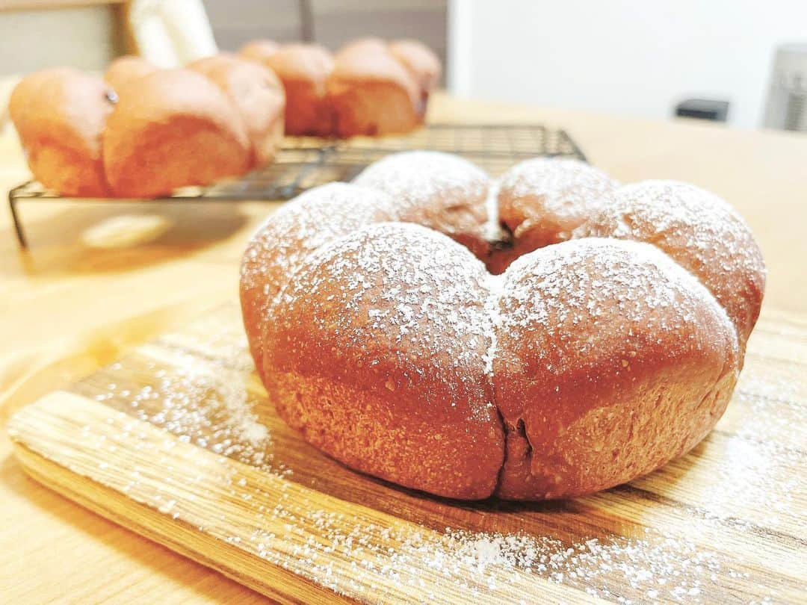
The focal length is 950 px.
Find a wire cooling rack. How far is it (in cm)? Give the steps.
Pixel: (343, 163)
Edges: (12, 208), (565, 131)
Apparent span = √((565 − 12)² + (208 − 131)²) = 558 px
Physical span ≈ 36.5 cm
Distance = focal length × physical span ÷ apparent span = 950 × 36.5 ÷ 558 = 62.1 cm
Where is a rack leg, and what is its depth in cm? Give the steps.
Pixel: (18, 224)
Edges: (10, 198), (24, 249)
Apparent span = √((24 − 10)² + (249 − 198)²) = 53 px
Physical span ≈ 2.8 cm
Distance = focal length × physical span ÷ apparent span = 950 × 2.8 ÷ 53 = 50.2 cm
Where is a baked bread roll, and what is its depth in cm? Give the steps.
Pixel: (503, 338)
Edges: (249, 330), (749, 330)
Apparent span = 749 − 249 = 500 px
Physical span ≈ 15.8 cm
Distance = focal length × physical span ÷ apparent span = 950 × 15.8 ÷ 500 = 30.0 cm
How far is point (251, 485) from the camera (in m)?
0.311
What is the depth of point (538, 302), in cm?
29.3
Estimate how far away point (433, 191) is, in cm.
36.6
